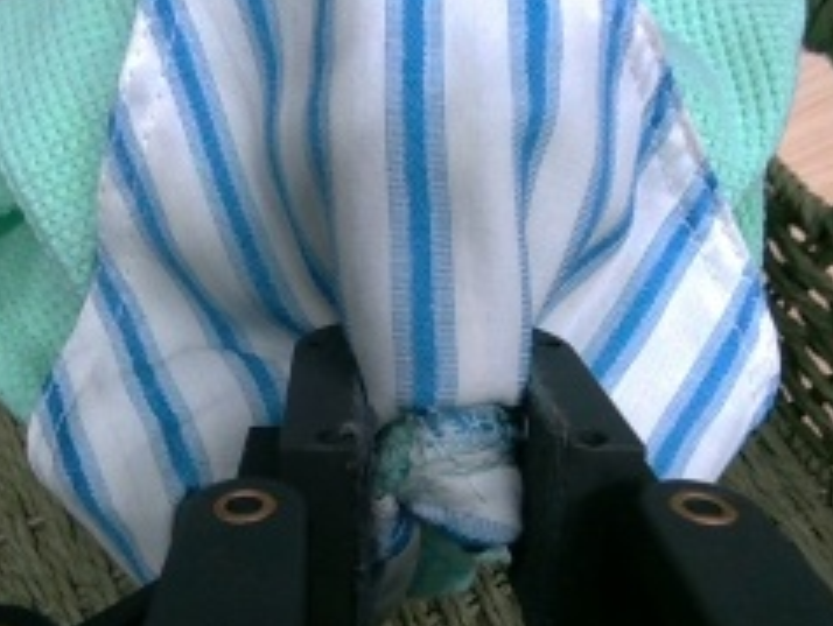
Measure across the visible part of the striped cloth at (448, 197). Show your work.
Physical size ≈ 9.1 cm
Edge pixels: (98, 260), (697, 153)
Size in pixels = √((697 − 98)² + (260 − 153)²) = 608 px
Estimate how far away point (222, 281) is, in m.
0.107
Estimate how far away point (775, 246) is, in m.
0.194
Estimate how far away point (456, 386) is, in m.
0.089
